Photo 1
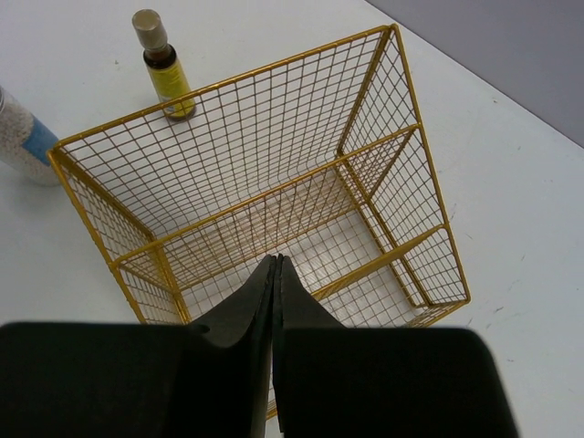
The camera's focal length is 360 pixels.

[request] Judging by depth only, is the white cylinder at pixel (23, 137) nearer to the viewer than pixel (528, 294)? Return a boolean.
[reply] true
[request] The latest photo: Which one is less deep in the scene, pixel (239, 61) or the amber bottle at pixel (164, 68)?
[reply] the amber bottle at pixel (164, 68)
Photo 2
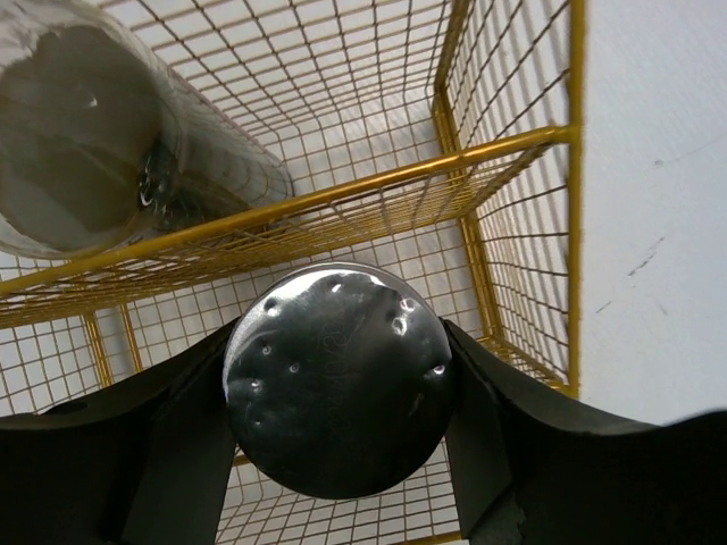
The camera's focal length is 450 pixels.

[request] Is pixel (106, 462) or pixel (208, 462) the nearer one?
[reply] pixel (106, 462)
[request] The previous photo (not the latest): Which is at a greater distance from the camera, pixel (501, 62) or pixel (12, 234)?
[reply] pixel (501, 62)
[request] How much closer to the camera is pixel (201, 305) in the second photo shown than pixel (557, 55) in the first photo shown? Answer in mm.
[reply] 142 mm
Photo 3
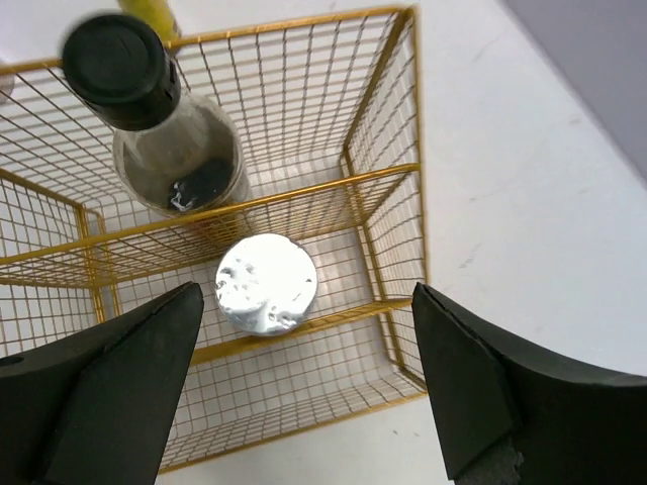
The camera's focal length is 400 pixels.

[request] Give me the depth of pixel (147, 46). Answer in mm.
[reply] 122 mm
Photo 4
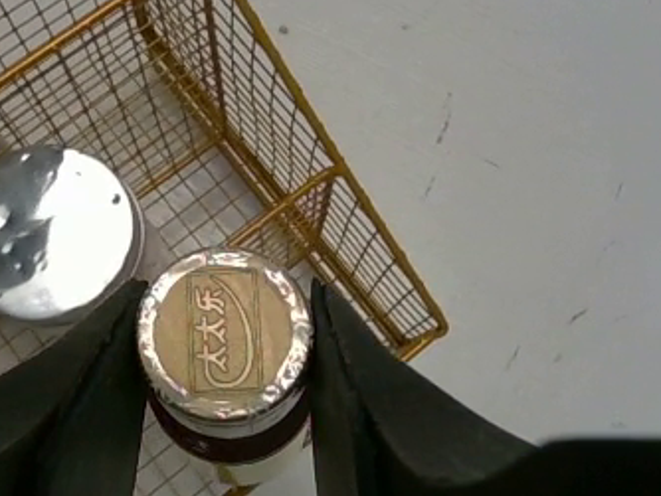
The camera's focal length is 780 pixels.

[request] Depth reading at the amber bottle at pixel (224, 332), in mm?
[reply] 119 mm
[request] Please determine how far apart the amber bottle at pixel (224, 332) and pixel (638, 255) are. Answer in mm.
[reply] 382 mm
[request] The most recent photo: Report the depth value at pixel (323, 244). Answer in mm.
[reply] 393 mm
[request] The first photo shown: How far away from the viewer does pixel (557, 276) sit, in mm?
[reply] 463 mm
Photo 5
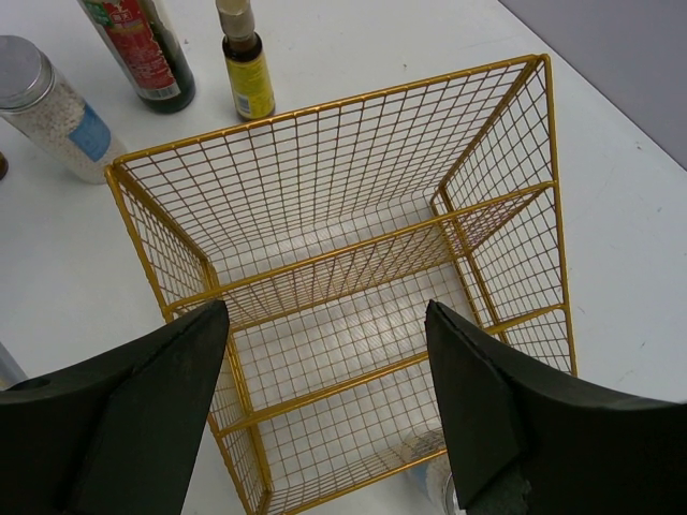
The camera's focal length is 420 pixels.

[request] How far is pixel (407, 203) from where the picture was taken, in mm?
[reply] 471 mm
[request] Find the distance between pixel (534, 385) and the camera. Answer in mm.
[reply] 76 mm
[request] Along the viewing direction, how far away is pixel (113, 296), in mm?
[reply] 422 mm
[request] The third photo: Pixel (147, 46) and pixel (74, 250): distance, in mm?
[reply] 129 mm
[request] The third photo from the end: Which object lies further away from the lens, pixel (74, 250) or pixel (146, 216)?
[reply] pixel (146, 216)
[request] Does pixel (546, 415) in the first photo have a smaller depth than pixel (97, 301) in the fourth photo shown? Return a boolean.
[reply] false
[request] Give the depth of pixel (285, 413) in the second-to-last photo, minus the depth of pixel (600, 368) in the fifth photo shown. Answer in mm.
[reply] -316 mm
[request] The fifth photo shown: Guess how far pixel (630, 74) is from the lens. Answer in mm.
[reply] 486 mm
